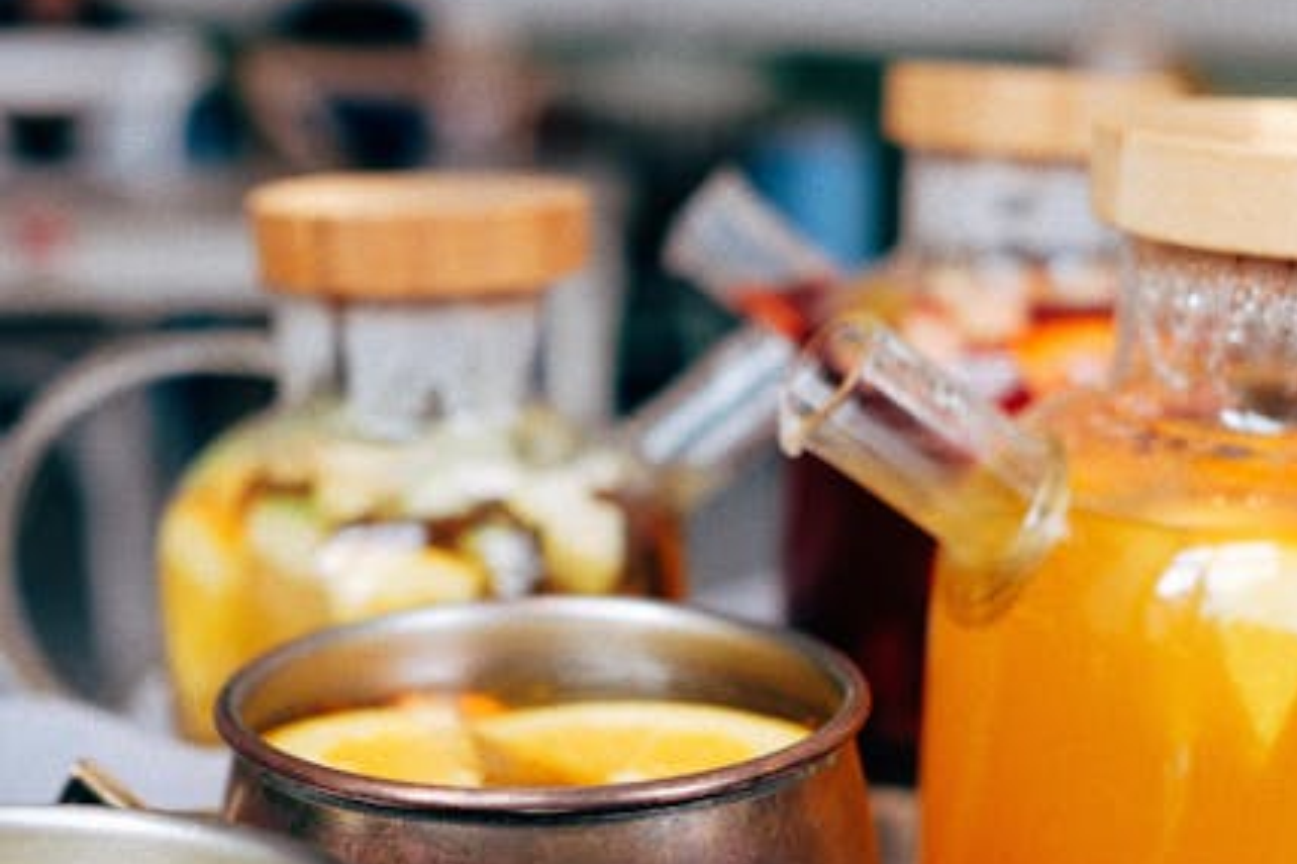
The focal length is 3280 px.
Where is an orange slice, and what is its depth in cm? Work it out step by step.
Pixel: (622, 741)
Edges: (480, 750), (807, 729)
Apparent span = √((807 - 480)² + (750 - 729)²) = 328 px
True span ≈ 4.7 cm
Depth = focal length · true span / apparent span = 3280 · 4.7 / 328 = 47.0 cm
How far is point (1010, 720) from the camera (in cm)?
49.9
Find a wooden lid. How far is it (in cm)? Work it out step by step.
Pixel: (419, 234)
Edges: (256, 234), (589, 231)
Apparent span = √((589 - 256)² + (234 - 231)²) = 333 px
True span ≈ 6.0 cm
Depth = focal length · true span / apparent span = 3280 · 6.0 / 333 = 59.1 cm
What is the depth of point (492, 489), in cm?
59.6
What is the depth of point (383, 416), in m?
0.617
